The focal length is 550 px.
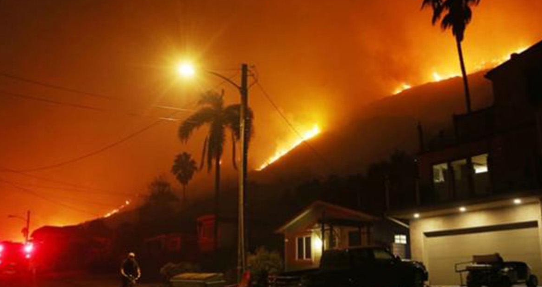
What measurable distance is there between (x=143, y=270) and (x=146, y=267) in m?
0.73

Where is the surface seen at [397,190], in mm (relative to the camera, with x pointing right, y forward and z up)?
(8101, 35913, -3045)

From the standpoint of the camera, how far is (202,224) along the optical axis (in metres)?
49.2

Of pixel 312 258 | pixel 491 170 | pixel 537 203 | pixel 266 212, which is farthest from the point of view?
pixel 266 212

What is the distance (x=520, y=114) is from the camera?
24512 millimetres

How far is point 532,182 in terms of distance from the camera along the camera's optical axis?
2292 cm

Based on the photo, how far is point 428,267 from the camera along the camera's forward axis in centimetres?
2581

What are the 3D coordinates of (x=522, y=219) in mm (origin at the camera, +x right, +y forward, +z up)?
(9792, 22009, -2949)

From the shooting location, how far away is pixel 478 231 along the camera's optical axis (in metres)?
24.0

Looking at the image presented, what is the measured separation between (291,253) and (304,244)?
4.91 feet

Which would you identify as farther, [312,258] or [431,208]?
[312,258]

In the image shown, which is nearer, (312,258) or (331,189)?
(312,258)

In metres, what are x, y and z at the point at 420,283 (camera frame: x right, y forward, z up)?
(5.24, 19.79, -4.93)

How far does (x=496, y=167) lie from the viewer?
25115mm

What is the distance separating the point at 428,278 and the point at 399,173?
3950 centimetres

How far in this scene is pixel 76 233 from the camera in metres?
60.5

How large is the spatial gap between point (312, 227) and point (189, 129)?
44.5 ft

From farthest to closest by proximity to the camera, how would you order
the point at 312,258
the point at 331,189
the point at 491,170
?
the point at 331,189 → the point at 312,258 → the point at 491,170

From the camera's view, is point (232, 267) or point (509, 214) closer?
point (509, 214)

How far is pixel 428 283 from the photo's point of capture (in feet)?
83.6

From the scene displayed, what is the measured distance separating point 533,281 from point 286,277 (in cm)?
904

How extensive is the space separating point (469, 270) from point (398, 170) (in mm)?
47377

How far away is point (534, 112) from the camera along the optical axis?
2353 centimetres
